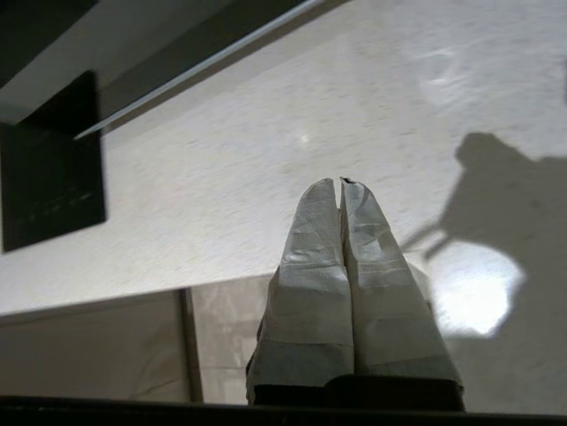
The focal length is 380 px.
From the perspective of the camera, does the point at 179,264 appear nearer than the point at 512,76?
No

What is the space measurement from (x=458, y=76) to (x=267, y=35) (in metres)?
0.17

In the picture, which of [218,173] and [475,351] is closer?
[475,351]

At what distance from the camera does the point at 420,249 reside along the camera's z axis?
27.6cm

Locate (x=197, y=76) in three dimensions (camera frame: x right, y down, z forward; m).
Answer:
(-0.089, -0.141, 0.400)

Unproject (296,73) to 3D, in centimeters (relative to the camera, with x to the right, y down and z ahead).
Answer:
(1.2, -11.9, 32.4)

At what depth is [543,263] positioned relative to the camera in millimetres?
235

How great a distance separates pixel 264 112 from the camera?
346 millimetres

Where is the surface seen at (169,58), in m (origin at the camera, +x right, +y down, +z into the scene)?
(-0.105, -0.143, 0.359)

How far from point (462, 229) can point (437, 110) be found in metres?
0.09

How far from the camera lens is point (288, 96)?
0.33 m

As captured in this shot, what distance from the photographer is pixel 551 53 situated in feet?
0.74

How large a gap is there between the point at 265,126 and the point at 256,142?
0.02 metres

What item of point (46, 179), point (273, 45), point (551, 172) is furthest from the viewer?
point (46, 179)

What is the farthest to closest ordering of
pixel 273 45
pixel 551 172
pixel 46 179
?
pixel 46 179
pixel 273 45
pixel 551 172

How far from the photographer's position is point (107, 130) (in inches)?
19.61

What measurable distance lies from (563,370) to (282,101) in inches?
11.16

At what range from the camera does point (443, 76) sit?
260 mm

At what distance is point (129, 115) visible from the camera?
471 mm

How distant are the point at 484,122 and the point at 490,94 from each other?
0.02 metres

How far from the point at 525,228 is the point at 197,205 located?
294 millimetres

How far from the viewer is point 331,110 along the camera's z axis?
306 millimetres

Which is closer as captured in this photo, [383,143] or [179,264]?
[383,143]
